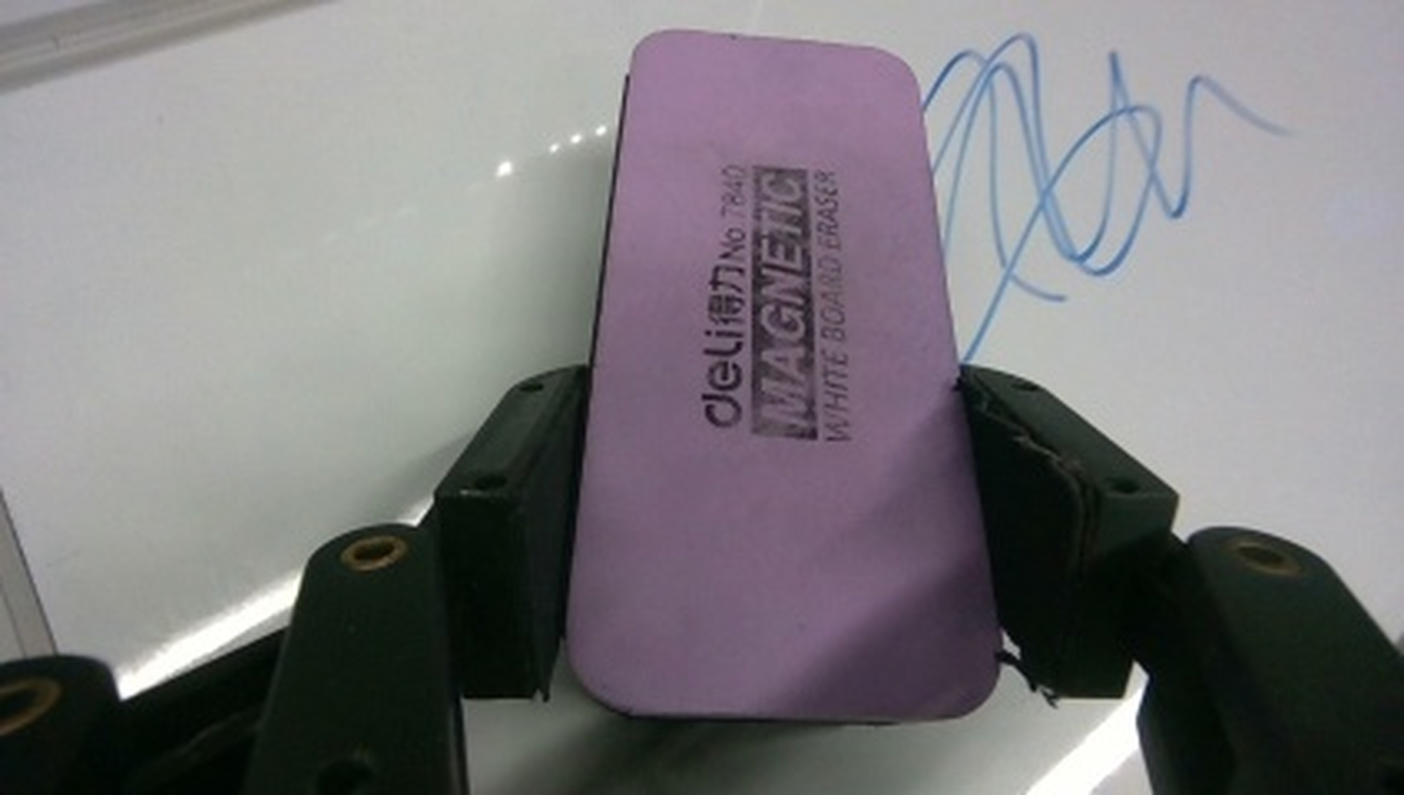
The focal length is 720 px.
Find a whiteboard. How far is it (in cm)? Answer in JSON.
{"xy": [309, 187], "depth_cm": 14.3}
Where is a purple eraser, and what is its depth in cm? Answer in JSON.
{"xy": [783, 597], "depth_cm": 7.9}
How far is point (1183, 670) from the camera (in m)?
0.063
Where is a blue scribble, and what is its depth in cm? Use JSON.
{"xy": [1001, 87], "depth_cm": 18.2}
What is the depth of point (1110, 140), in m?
0.178
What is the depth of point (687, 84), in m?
0.105
